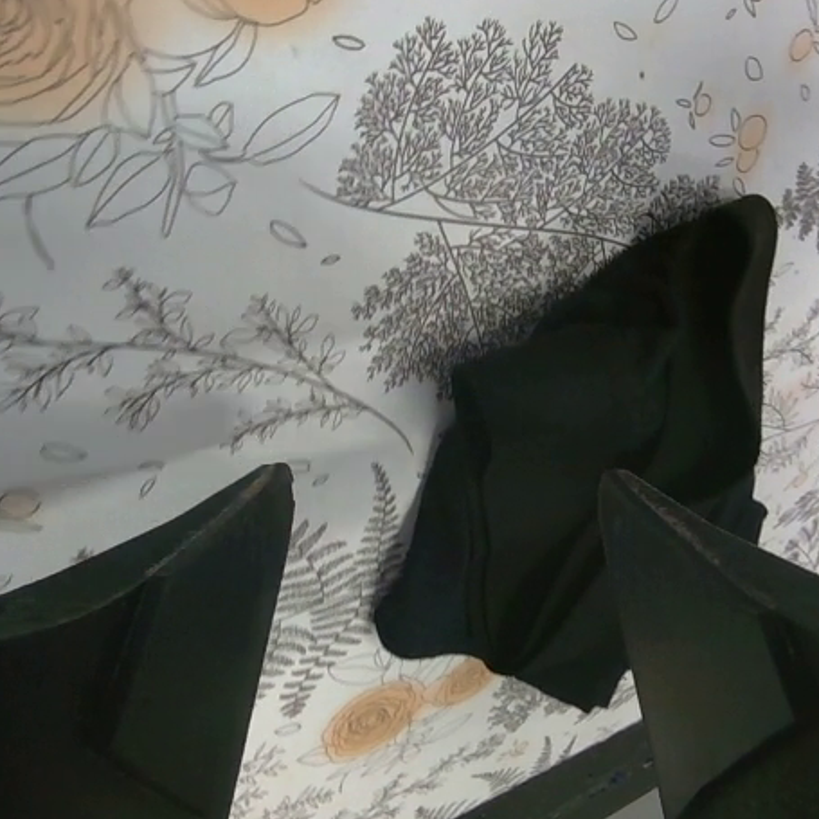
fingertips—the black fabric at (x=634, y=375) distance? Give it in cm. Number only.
5.7
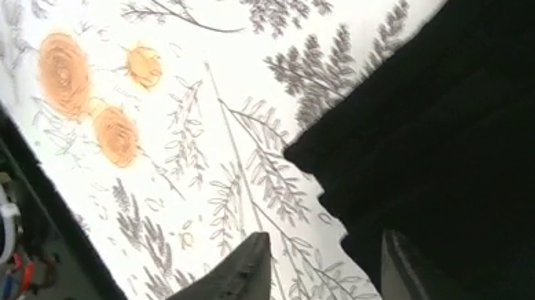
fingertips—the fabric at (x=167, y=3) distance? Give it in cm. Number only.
11.7
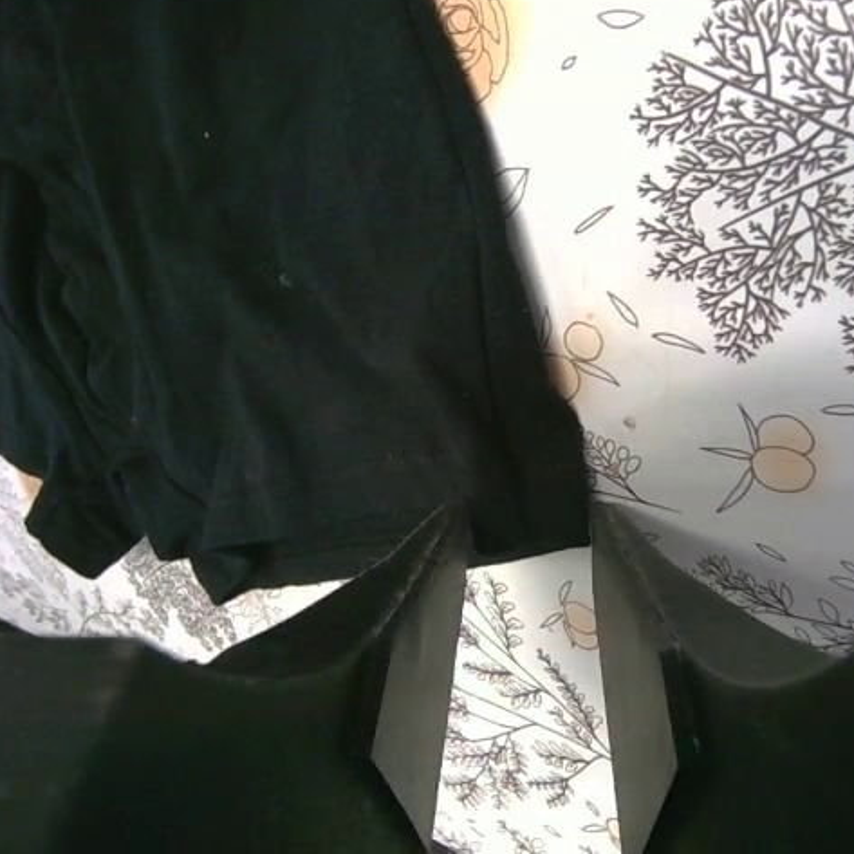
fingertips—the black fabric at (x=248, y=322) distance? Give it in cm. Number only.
9.6
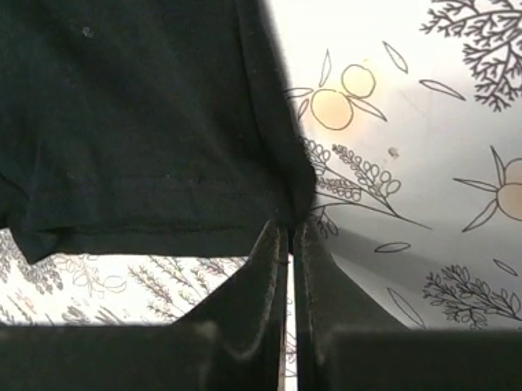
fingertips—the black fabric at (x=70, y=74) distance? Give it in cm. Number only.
9.0
